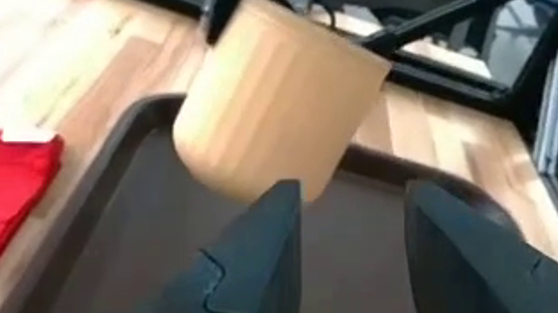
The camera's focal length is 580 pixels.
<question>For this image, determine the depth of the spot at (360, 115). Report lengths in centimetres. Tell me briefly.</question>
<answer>Around 27.9 cm.</answer>
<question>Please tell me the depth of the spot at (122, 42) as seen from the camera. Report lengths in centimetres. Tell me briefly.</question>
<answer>I'd estimate 60.3 cm.</answer>
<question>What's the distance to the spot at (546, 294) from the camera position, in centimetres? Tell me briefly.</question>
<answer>Depth: 6.4 cm.</answer>
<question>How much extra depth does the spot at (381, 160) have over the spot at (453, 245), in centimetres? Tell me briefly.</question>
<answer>Depth difference is 46.0 cm.</answer>
